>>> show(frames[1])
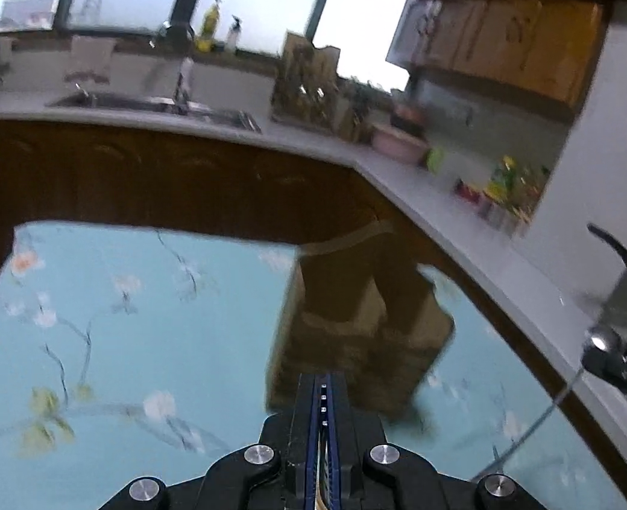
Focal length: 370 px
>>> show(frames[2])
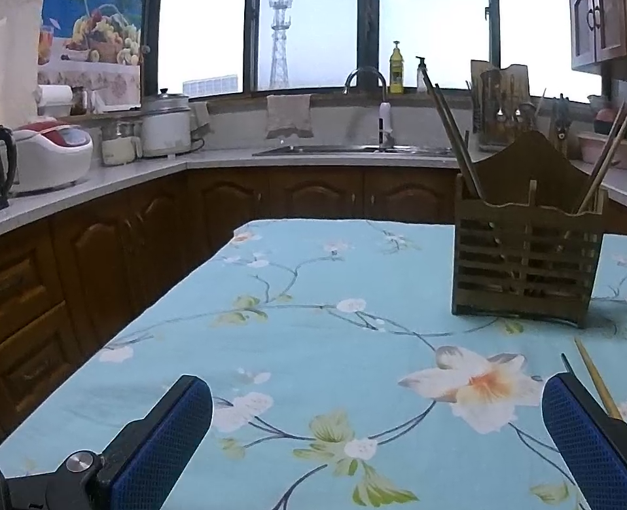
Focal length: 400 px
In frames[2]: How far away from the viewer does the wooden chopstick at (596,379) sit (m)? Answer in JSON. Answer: {"estimate_m": 0.25}
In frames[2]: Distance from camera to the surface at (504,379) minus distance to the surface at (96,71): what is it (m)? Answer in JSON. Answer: {"estimate_m": -1.48}
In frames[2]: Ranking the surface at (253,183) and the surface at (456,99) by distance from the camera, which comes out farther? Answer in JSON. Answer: {"estimate": "surface at (456,99)"}
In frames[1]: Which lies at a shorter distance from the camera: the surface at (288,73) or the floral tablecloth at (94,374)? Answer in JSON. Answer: {"estimate": "floral tablecloth at (94,374)"}
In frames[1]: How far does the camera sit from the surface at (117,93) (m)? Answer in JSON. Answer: {"estimate_m": 1.43}
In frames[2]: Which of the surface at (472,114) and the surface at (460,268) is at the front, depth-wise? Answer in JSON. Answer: {"estimate": "surface at (460,268)"}
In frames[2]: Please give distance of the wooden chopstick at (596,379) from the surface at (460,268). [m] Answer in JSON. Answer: {"estimate_m": 0.17}
